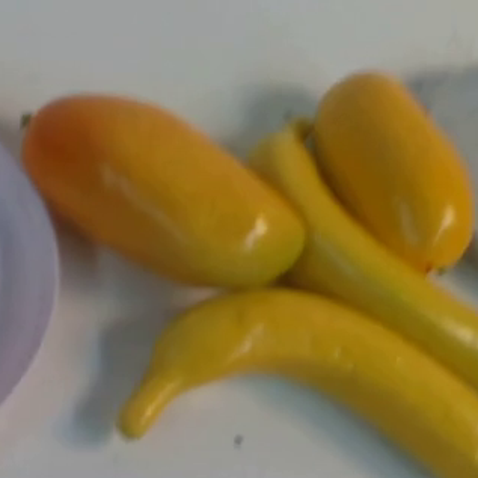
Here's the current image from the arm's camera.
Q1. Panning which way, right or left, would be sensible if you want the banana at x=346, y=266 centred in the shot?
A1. Right

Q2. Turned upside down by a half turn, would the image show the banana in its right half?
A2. No

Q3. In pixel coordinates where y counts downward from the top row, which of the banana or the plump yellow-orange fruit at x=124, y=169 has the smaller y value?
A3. The plump yellow-orange fruit

